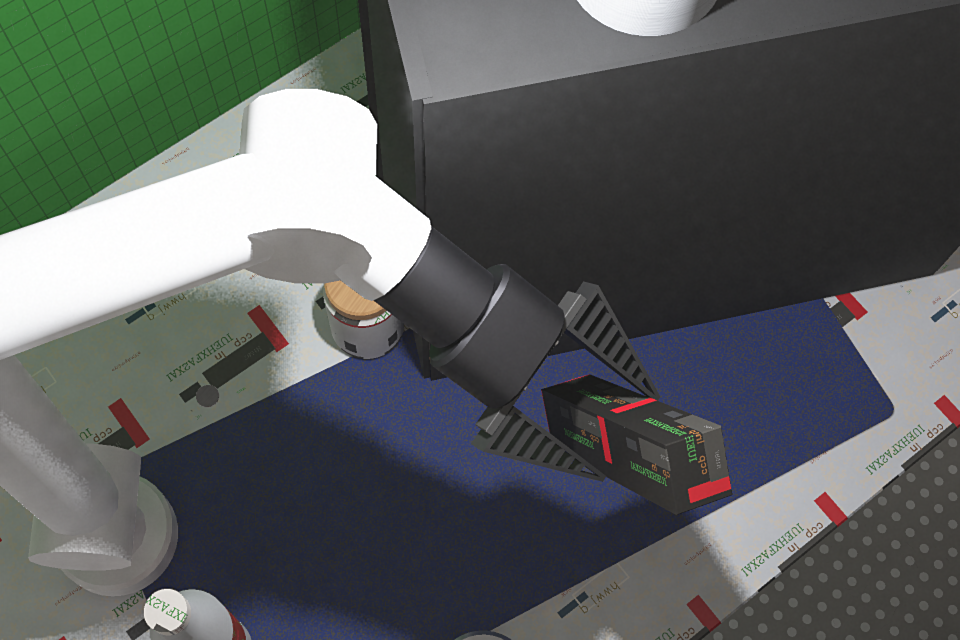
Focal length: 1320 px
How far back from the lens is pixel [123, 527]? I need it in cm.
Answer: 103.9
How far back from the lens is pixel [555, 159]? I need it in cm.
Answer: 86.3
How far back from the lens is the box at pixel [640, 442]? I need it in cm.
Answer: 80.5
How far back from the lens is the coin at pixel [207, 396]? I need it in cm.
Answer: 122.1
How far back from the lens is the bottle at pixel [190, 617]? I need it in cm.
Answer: 93.8
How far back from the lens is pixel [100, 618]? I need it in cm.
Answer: 114.8
